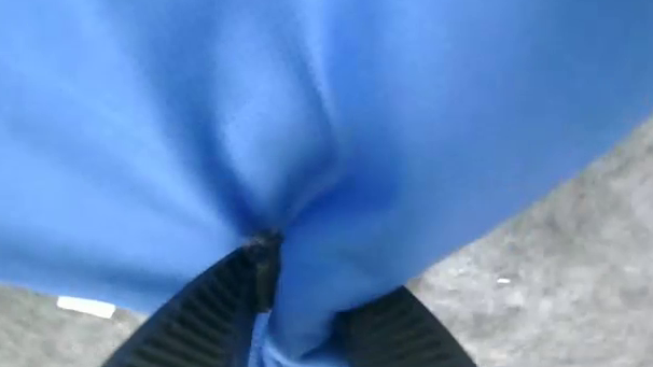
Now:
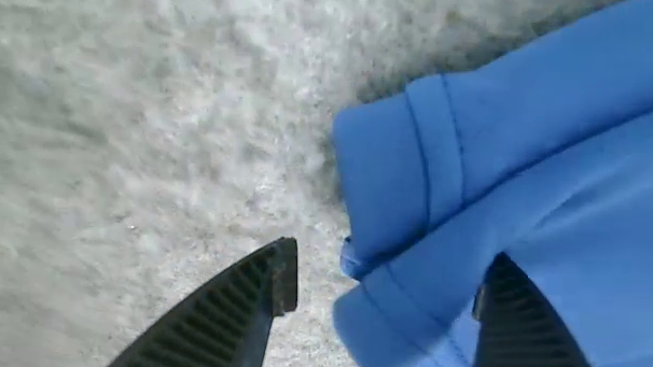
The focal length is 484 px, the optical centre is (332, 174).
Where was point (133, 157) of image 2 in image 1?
hidden
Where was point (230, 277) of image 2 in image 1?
on the gripper
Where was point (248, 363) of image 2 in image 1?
on the gripper
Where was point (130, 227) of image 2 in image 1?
out of view
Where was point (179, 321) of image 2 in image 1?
on the gripper
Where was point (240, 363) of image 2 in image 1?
on the gripper
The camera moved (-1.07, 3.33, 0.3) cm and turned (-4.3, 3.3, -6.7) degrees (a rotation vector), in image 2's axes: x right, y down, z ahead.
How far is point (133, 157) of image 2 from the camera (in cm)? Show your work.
In image 1: hidden, so can't triangulate
Depth by eye ≈ 13.0 cm
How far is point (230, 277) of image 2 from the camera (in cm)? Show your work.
In image 1: it moves with the camera, so can't triangulate
Depth by eye ≈ 11.1 cm
